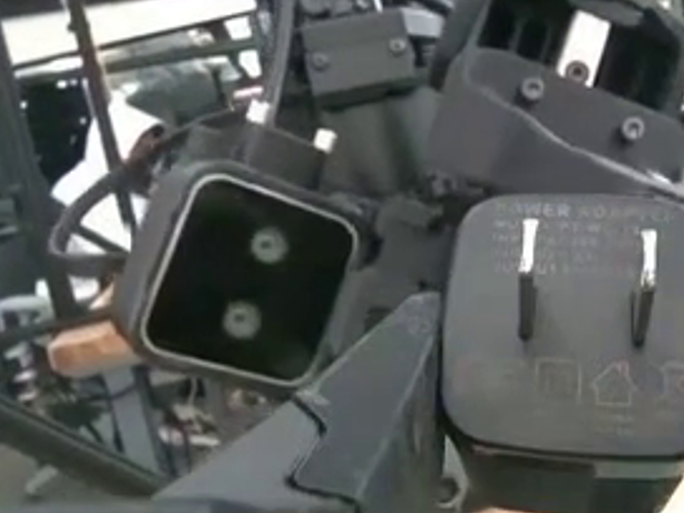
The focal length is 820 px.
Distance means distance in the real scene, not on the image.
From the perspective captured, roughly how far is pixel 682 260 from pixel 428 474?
0.04m

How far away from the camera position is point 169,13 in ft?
13.69

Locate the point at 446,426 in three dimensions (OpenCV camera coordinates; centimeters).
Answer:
(1.2, 1.9, 9.4)

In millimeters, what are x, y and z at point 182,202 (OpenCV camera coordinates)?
(-35, -13, 198)

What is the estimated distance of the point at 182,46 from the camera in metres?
4.20

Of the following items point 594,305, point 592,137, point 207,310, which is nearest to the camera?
point 594,305

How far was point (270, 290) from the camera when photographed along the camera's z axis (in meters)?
0.20

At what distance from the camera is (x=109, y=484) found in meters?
0.60

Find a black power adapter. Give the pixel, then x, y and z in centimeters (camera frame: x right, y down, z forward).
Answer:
(582, 350), at (2.7, 1.1, 8.9)

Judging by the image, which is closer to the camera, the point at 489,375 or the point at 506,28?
the point at 489,375

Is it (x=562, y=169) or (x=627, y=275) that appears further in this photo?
(x=562, y=169)

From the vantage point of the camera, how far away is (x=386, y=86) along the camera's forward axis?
10.47 inches

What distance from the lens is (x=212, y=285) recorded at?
20.2 centimetres

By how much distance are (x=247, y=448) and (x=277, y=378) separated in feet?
0.45

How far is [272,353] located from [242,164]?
0.05 metres

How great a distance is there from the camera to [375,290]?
0.20m

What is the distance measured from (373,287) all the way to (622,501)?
10.9 cm

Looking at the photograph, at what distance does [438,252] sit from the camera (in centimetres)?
19.5
